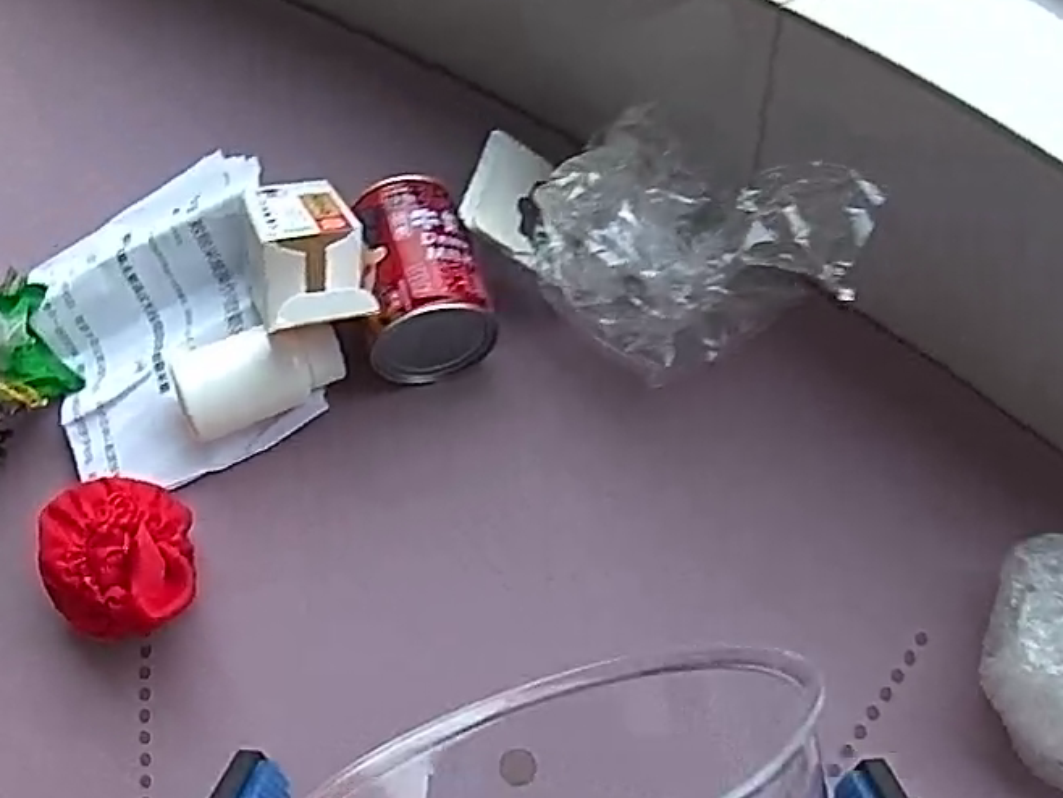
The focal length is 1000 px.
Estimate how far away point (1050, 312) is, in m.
0.386
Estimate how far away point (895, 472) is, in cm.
46.0
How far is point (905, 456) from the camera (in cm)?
46.2
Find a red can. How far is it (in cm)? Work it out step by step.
Location: (432, 289)
Edges: (370, 283), (482, 272)
Apparent size = sqrt((482 - 370)^2 + (283 - 272)^2) = 113 px
True size: about 5.2 cm
Distance = focal length * true size / apparent size = 1000 * 5.2 / 113 = 46.0 cm
